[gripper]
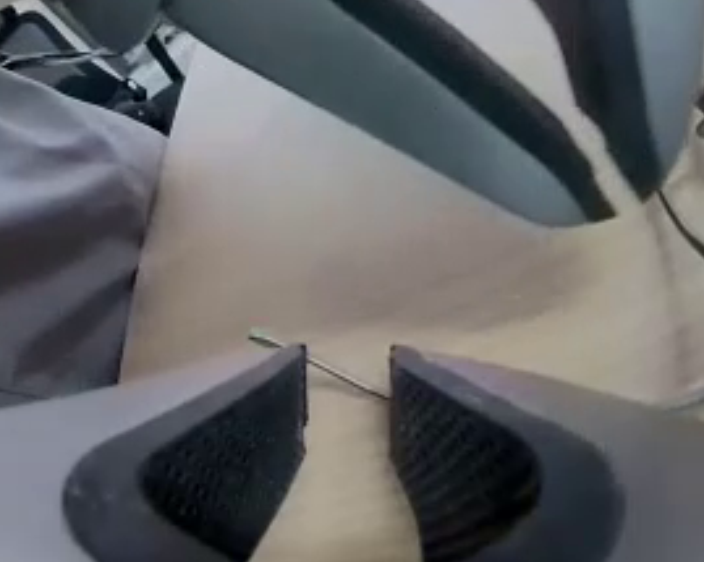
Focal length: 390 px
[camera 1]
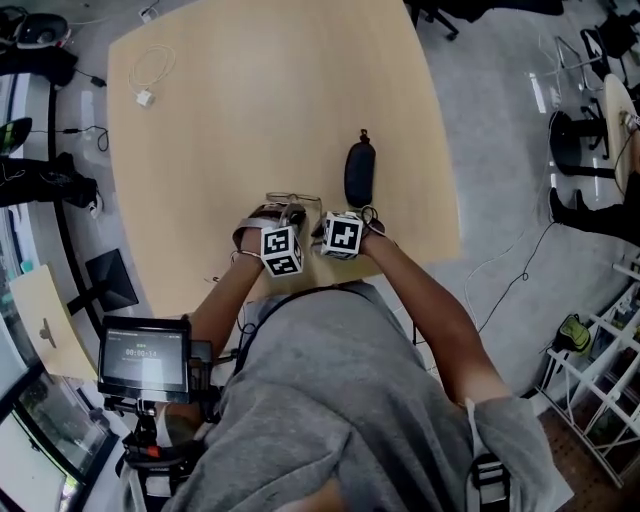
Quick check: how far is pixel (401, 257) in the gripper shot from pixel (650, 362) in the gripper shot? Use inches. 4.2in
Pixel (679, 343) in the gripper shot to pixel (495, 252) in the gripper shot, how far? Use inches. 3.0in
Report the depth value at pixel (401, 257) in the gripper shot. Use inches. 7.2in
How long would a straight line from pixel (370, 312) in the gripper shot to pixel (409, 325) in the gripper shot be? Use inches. 0.8in
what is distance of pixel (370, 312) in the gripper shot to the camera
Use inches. 7.2in
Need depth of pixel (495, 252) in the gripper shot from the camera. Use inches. 6.3in
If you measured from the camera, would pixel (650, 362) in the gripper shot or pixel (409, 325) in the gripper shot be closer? pixel (650, 362) in the gripper shot
